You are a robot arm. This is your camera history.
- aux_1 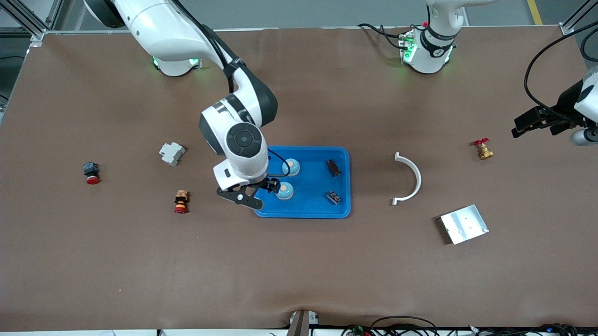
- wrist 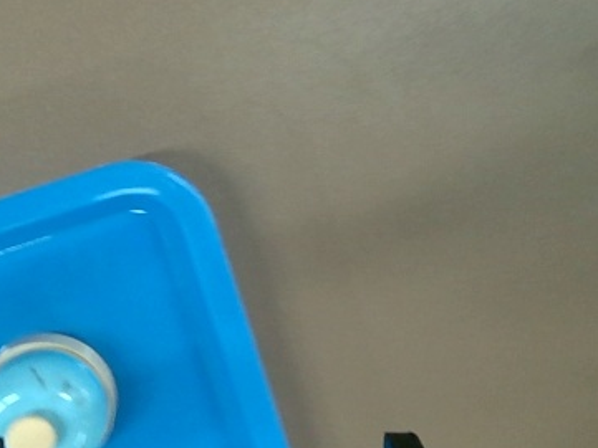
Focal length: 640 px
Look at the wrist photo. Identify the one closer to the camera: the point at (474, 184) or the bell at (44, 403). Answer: Comparing the point at (474, 184) and the bell at (44, 403), the smaller distance from the camera belongs to the bell at (44, 403).
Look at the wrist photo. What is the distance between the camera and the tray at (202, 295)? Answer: The estimated depth of the tray at (202, 295) from the camera is 284 millimetres.
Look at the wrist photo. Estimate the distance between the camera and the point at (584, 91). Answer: Seen from the camera, the point at (584, 91) lies at a depth of 338 millimetres.
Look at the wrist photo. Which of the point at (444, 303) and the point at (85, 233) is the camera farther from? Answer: From the camera's viewpoint, the farther of the point at (444, 303) and the point at (85, 233) is the point at (444, 303).
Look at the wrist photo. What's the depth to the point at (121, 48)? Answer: The camera sees the point at (121, 48) at a depth of 290 millimetres.
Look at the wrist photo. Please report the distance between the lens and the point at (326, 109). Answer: The camera sees the point at (326, 109) at a depth of 313 millimetres.
